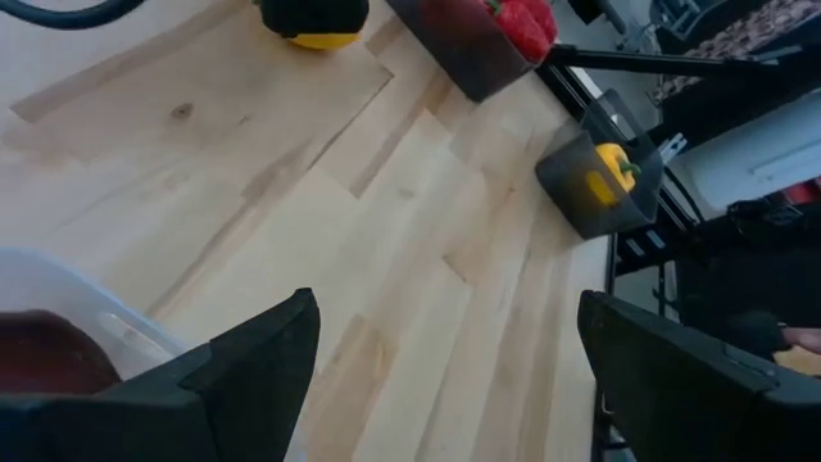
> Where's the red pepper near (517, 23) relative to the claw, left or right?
right
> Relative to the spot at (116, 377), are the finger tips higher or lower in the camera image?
higher
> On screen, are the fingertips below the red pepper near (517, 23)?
yes
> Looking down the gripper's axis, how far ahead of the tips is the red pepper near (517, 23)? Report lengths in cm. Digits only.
37.9
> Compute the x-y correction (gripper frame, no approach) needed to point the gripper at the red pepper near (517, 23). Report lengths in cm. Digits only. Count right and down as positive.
(9.5, -11.6)
